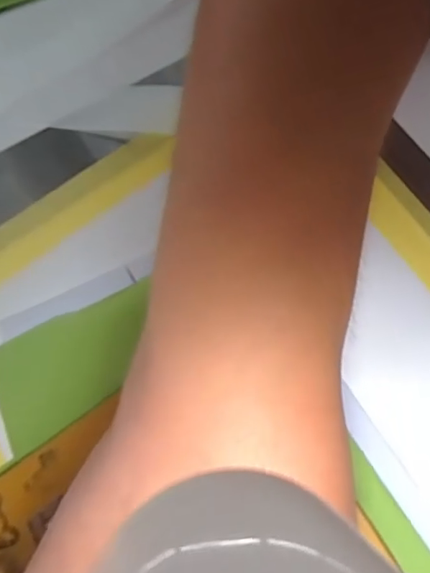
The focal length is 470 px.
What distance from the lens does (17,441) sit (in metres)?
0.230

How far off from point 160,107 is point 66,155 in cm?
5.7

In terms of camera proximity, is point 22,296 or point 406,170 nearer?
point 406,170

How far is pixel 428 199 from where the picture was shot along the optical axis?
21.0cm

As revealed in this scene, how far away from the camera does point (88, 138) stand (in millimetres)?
251

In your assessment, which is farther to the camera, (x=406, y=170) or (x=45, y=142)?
(x=45, y=142)

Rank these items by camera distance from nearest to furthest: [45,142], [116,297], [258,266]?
[258,266], [116,297], [45,142]

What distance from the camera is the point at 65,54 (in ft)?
0.830

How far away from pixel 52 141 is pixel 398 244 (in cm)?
18.3

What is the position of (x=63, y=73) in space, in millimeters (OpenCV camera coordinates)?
(-80, -117, 252)

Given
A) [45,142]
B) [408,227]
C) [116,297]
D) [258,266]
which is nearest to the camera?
[258,266]

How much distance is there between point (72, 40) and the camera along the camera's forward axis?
0.830ft

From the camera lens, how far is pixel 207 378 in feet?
0.429

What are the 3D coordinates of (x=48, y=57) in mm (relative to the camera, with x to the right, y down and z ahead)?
(-89, -126, 253)

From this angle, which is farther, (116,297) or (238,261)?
(116,297)

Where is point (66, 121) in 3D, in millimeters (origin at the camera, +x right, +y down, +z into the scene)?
(-75, -89, 249)

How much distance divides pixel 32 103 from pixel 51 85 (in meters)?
0.013

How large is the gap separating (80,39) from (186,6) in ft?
0.199

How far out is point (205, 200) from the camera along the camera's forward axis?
140mm

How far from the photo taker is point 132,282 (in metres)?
0.229

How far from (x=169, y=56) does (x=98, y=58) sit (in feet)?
0.131

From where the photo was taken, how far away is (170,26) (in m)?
0.243
